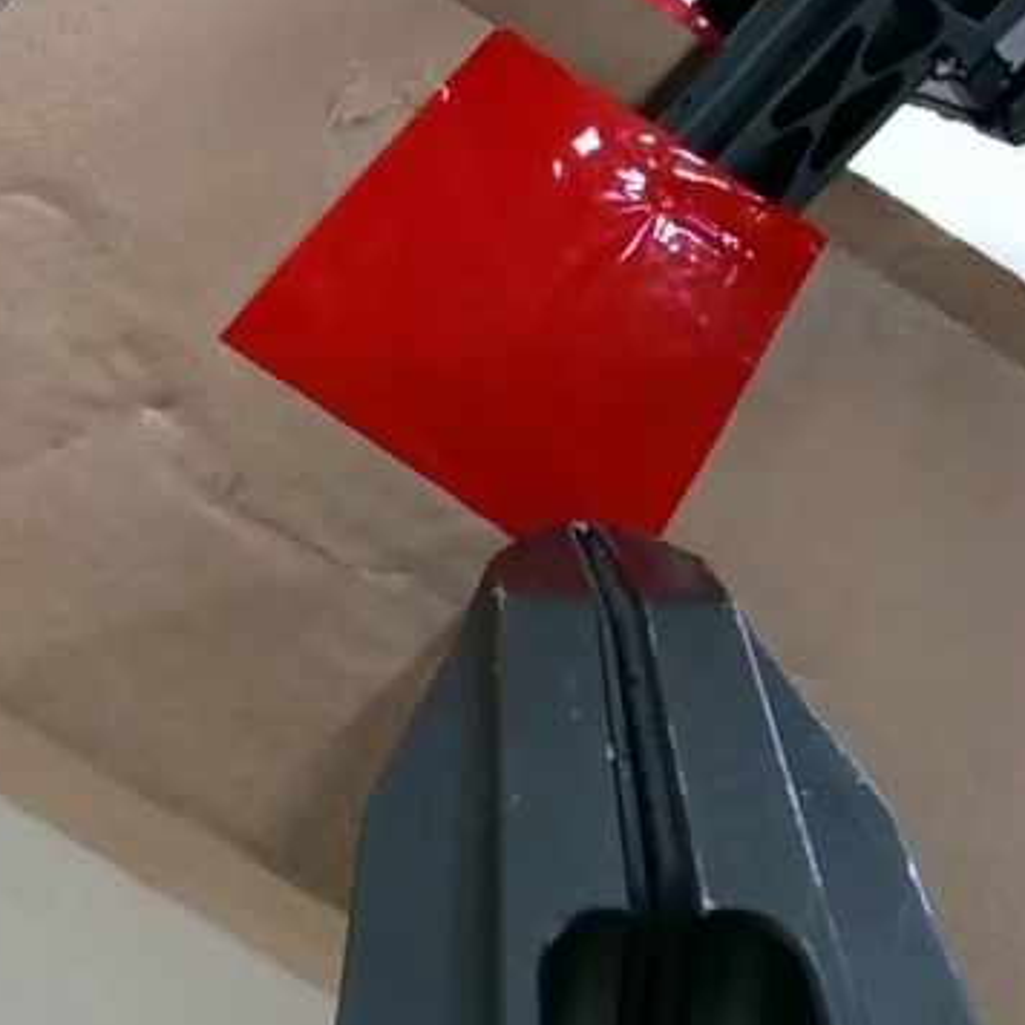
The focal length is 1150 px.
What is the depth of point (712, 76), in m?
0.134
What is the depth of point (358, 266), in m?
0.105
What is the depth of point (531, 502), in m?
0.102
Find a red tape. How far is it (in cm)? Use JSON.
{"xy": [542, 300], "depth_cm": 10.8}
